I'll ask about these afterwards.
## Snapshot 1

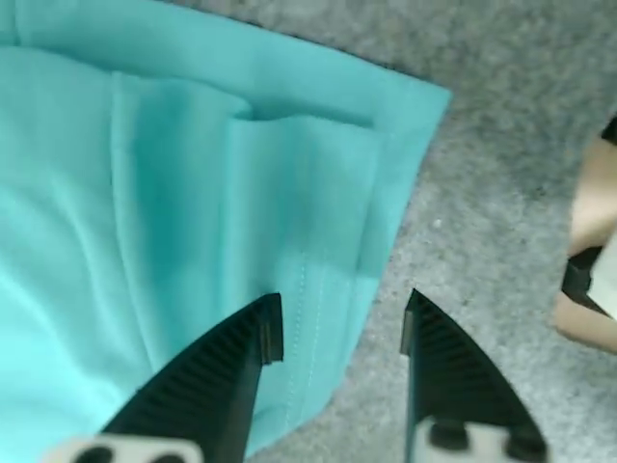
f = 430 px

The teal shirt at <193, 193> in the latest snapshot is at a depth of 12.1 centimeters.
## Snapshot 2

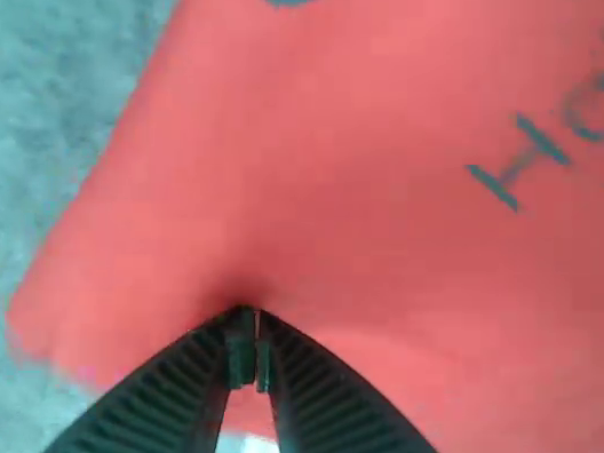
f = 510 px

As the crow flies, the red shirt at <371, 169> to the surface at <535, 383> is 9.0 centimeters.
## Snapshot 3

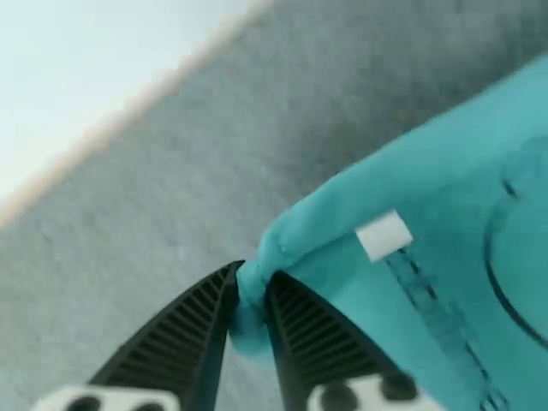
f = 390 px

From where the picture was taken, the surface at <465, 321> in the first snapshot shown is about 15.3 centimeters away.
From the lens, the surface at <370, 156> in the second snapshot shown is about 12.7 centimeters away.
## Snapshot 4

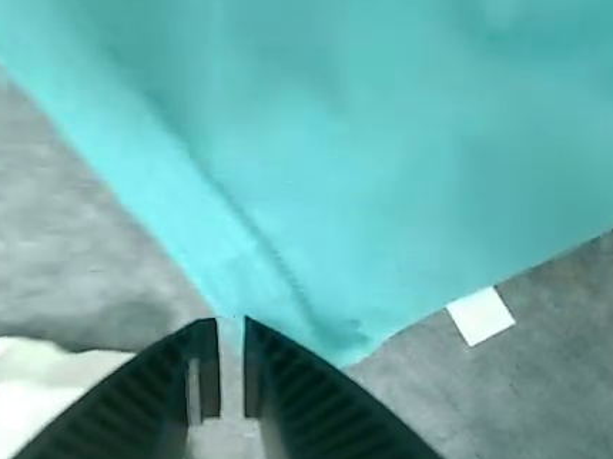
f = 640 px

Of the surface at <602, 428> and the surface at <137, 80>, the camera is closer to the surface at <137, 80>.
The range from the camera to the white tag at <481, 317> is 20.4 centimeters.
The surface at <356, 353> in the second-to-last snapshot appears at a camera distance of 8.8 centimeters.
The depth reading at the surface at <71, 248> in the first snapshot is 12.5 centimeters.
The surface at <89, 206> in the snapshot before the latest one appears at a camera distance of 27.9 centimeters.
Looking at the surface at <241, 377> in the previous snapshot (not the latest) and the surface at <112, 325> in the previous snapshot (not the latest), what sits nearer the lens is the surface at <241, 377> in the previous snapshot (not the latest).
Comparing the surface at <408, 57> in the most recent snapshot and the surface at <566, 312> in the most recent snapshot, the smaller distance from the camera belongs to the surface at <408, 57> in the most recent snapshot.
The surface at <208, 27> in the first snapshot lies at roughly 10.7 centimeters from the camera.
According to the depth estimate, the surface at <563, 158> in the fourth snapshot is 17.5 centimeters from the camera.
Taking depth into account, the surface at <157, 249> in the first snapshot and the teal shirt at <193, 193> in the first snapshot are 2.0 centimeters apart.
